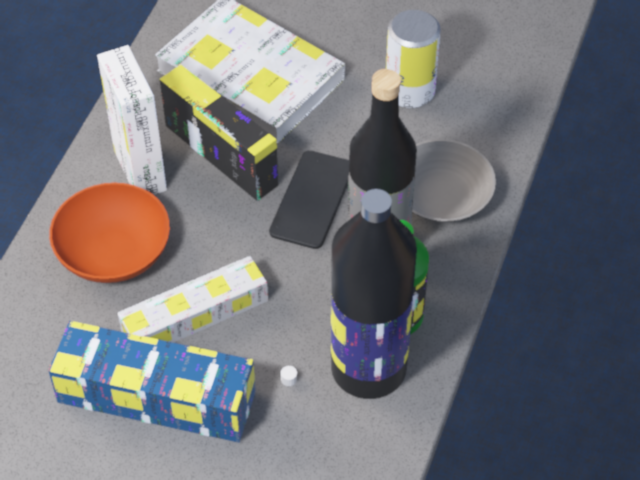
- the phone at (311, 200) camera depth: 1.9 m
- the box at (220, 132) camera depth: 1.8 m
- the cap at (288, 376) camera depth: 1.7 m
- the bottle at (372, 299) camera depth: 1.5 m
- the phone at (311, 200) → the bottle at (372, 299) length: 0.3 m
